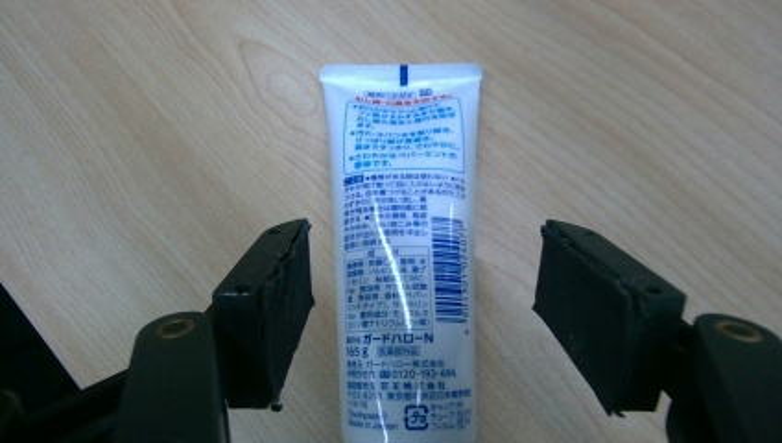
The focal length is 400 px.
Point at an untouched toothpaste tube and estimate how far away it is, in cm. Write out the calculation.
Pixel: (401, 250)
Endpoints: (336, 252), (469, 252)
Size in pixels = 469 − 336 = 133 px
True size ≈ 4.1 cm
Distance from the camera = focal length × true size ÷ size in pixels = 400 × 4.1 ÷ 133 = 12.3 cm
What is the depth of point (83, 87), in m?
0.165
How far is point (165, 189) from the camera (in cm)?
15.6
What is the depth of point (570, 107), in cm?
15.6
